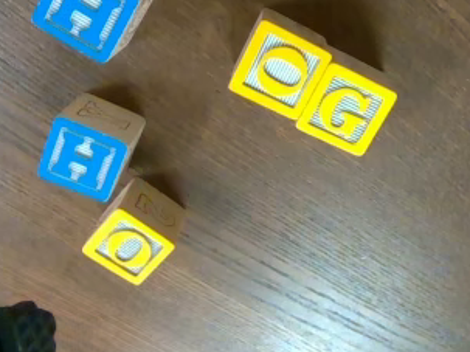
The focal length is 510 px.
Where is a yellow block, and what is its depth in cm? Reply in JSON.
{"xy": [351, 104], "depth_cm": 19.9}
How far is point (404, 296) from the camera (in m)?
0.276
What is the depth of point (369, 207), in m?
0.253
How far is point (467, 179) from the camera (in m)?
0.249
